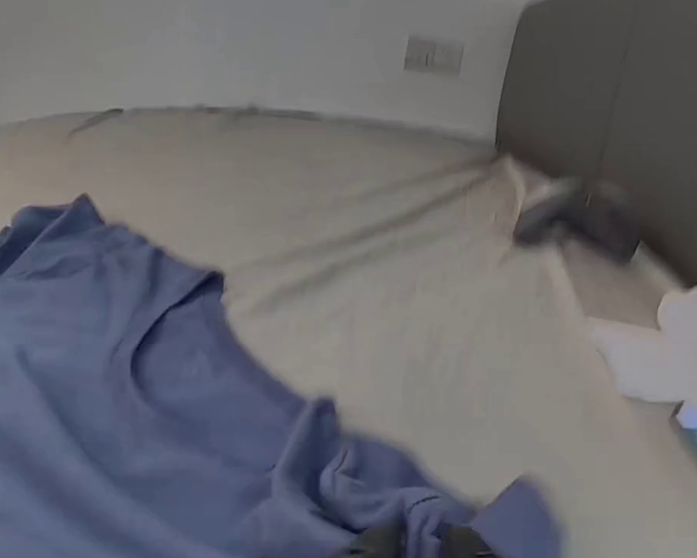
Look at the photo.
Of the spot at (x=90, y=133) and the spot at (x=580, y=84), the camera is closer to the spot at (x=580, y=84).
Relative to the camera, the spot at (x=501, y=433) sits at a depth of 23 centimetres.
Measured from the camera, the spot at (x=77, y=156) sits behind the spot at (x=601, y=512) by 57 centimetres.
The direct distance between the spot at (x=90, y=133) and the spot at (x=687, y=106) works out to 120 centimetres.
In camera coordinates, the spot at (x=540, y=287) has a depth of 40 centimetres.
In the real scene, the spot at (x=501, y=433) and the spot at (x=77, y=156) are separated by 88 centimetres, point to point.
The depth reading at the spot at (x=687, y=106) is 43 centimetres.
